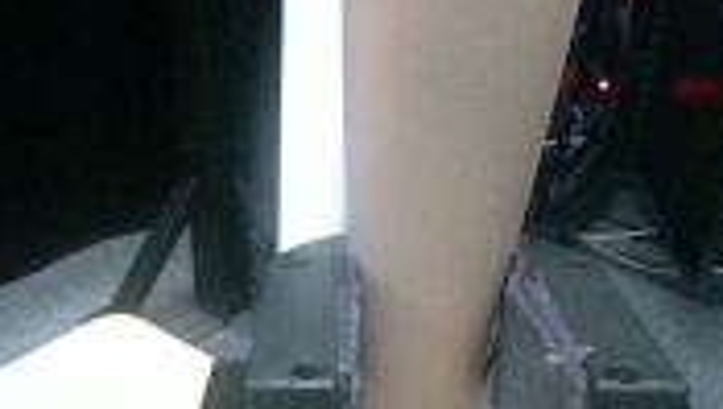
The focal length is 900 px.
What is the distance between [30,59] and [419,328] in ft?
4.562

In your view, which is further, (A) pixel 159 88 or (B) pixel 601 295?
(A) pixel 159 88

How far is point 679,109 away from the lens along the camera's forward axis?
185.5cm

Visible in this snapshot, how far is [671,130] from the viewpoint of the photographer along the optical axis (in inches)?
74.76

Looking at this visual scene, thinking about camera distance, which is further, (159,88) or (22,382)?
(159,88)

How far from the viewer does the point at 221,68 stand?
1463 mm

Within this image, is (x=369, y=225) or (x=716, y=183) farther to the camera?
(x=716, y=183)

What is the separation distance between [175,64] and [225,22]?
105mm

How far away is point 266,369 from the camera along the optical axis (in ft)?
0.245

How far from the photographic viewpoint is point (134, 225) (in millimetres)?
1632

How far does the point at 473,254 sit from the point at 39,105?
4.659 feet

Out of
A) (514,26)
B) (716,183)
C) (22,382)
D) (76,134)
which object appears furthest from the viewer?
(716,183)

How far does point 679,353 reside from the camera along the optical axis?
163.3cm

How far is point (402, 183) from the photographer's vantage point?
85 mm

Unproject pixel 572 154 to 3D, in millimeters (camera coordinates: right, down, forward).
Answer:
(456, -104, 1978)

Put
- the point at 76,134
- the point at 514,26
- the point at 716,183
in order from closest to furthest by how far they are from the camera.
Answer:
the point at 514,26, the point at 76,134, the point at 716,183

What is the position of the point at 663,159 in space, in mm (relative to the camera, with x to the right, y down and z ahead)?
(642, -93, 1946)

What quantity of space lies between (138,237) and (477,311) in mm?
1773

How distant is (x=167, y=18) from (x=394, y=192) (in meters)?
1.510

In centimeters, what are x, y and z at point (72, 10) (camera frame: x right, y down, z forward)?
(-44.4, -29.5, 139.0)

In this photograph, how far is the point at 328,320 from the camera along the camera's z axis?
8.2 cm

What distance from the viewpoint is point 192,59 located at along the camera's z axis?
4.730 feet

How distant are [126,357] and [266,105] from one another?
3.261 feet
